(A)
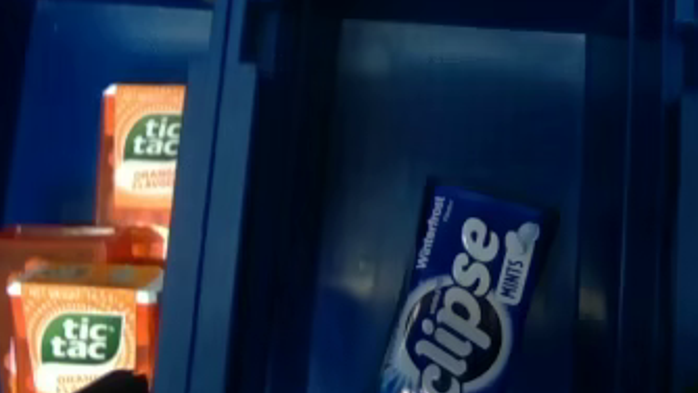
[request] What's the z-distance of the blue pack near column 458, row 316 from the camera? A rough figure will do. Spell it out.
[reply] Twenty centimetres
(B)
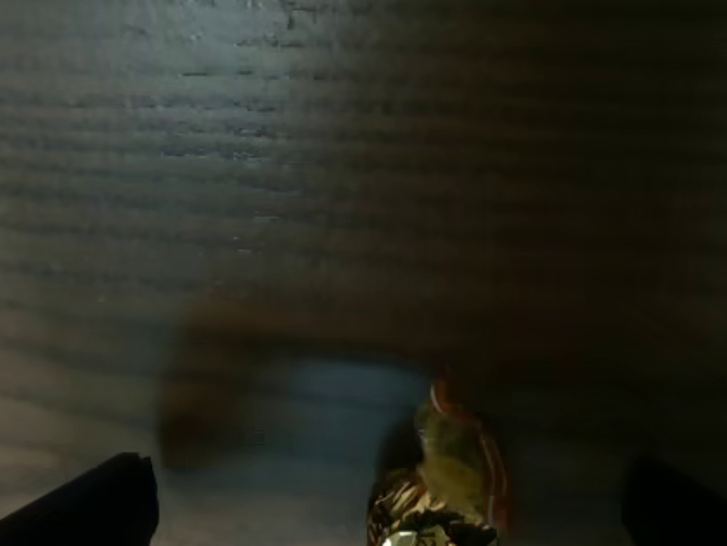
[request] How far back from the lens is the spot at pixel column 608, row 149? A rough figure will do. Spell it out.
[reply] Seven centimetres
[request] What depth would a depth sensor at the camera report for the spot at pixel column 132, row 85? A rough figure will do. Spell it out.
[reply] Eight centimetres
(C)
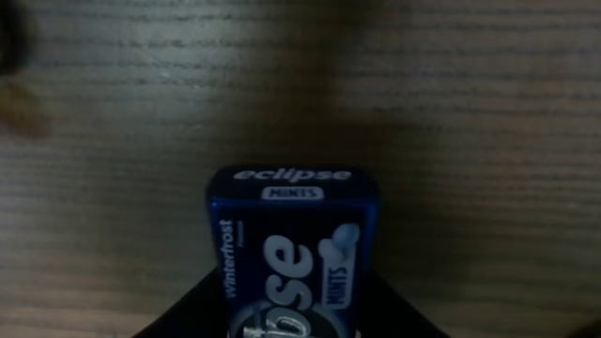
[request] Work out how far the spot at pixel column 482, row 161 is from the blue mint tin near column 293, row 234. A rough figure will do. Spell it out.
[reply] Six centimetres
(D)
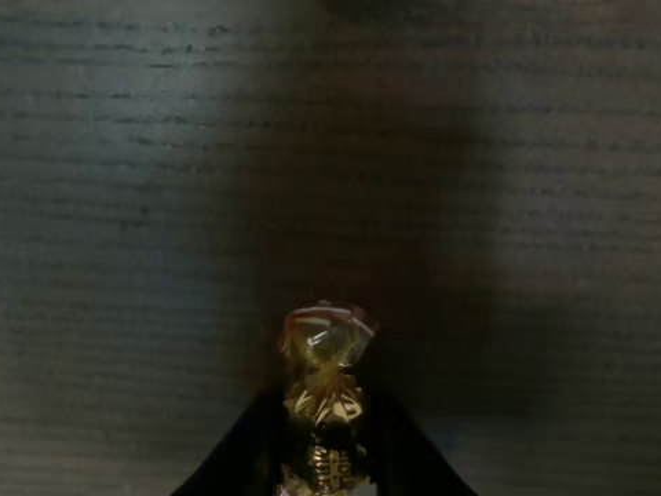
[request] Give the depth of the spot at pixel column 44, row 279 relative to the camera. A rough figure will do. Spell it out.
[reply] Nine centimetres
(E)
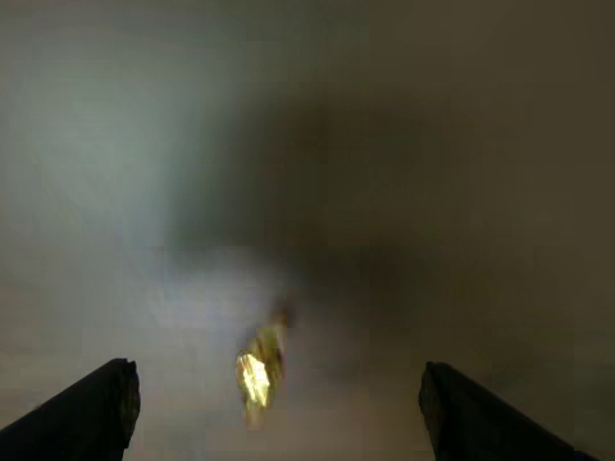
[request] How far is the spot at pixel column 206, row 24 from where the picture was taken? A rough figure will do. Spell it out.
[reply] Seventeen centimetres
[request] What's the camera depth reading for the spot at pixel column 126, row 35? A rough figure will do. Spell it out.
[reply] Seventeen centimetres
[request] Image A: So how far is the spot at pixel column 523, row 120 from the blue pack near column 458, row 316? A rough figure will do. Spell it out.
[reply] Seven centimetres
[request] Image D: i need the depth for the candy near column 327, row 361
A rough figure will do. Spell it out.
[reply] Eight centimetres
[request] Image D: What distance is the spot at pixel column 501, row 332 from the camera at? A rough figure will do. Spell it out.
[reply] Nine centimetres
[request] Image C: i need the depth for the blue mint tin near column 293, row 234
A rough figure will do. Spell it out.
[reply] Seven centimetres
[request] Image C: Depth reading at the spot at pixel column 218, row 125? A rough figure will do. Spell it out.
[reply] Eight centimetres
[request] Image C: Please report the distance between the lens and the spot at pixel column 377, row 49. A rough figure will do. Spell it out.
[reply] Seven centimetres
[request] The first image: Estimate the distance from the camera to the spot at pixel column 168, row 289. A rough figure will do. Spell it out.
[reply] Fourteen centimetres
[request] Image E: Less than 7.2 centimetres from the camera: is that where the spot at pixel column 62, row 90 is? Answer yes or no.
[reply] No
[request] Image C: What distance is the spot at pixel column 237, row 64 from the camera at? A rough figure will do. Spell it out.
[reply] Eight centimetres
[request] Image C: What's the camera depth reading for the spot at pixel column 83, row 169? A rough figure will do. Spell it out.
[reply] Nine centimetres
